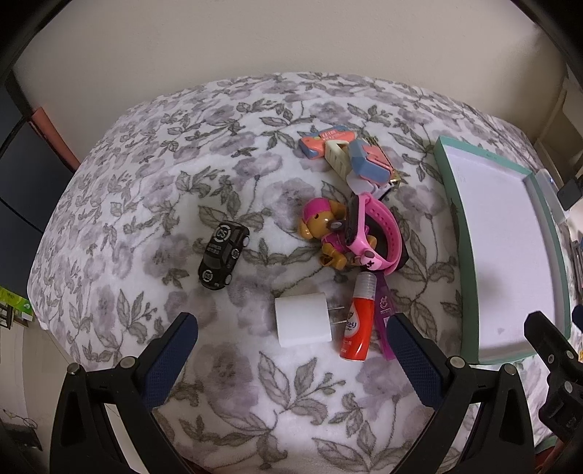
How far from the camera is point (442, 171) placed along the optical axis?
232mm

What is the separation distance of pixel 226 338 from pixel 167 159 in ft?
1.009

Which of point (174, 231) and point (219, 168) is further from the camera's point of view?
point (219, 168)

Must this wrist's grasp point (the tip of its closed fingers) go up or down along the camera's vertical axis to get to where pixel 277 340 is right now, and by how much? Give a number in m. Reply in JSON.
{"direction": "down", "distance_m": 0.046}

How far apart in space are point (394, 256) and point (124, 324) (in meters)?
0.302

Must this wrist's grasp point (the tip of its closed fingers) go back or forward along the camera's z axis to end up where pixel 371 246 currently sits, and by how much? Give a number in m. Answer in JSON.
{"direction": "forward", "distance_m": 0.030}

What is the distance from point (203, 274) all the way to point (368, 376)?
183 mm

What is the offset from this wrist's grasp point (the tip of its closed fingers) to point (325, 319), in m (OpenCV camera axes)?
(0.028, 0.019, 0.037)

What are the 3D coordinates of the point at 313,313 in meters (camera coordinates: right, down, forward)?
(0.018, 0.049, 0.170)

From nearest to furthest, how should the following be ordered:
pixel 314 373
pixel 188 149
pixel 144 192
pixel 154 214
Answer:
pixel 314 373
pixel 154 214
pixel 144 192
pixel 188 149

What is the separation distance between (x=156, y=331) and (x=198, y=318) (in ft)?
0.189

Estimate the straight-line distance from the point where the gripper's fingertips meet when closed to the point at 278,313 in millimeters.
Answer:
47

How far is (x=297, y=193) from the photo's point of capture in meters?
0.252

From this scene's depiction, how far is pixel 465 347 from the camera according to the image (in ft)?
0.495

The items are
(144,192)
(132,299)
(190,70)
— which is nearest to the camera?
(132,299)

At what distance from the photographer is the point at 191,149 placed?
318 mm

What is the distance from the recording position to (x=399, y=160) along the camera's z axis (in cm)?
25.8

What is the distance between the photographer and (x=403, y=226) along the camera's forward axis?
22.0 centimetres

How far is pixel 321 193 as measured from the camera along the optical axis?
0.814ft

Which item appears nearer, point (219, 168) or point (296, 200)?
point (296, 200)

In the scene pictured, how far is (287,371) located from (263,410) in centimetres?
4.5

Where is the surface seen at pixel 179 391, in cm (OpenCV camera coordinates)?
(-11.2, 14.2, 17.3)

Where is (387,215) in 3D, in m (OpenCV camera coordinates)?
(0.082, -0.030, 0.175)

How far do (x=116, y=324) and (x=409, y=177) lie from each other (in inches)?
16.42

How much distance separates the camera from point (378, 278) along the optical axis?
0.192 metres

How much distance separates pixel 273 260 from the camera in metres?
0.222
